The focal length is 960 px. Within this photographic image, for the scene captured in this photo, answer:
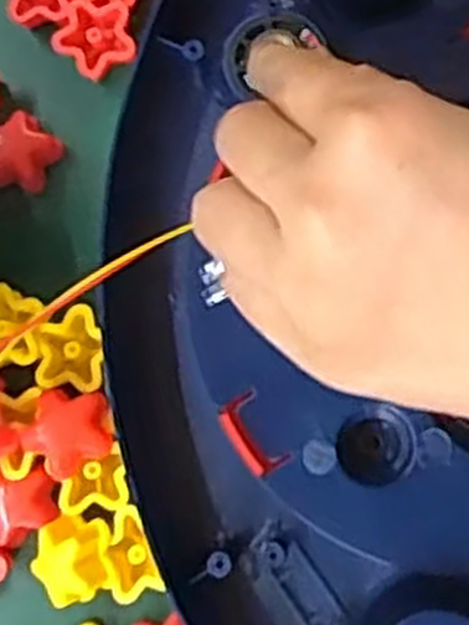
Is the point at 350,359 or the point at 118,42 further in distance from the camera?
the point at 118,42

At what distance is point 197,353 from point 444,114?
0.375 ft

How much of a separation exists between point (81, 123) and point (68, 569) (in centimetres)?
14.2

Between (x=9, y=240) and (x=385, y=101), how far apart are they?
0.167 meters

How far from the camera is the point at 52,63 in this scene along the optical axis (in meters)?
0.332

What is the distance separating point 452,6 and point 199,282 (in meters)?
0.117

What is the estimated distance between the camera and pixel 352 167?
0.644ft

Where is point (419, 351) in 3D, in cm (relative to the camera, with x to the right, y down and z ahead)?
(4.1, 0.8, 21.1)

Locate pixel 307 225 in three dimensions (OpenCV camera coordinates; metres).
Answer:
(0.015, -0.018, 0.202)

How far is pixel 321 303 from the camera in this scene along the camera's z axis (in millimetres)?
208

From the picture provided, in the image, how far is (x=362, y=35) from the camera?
0.950 feet

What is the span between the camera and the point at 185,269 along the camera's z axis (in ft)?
0.933

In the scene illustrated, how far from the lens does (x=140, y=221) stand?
0.322 meters

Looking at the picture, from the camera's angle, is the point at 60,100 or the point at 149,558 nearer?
the point at 149,558

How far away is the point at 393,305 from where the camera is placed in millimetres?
204

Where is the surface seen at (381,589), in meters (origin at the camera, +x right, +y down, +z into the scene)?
(0.042, 0.077, 0.278)

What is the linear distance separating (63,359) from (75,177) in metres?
0.063

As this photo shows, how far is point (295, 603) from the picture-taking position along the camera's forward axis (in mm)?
280

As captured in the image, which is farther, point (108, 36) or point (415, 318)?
point (108, 36)

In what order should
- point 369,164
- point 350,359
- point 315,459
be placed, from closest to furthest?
point 369,164 → point 350,359 → point 315,459

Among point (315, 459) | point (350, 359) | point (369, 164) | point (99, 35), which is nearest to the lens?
point (369, 164)

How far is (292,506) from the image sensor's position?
27.9cm

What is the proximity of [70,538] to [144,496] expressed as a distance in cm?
2.5
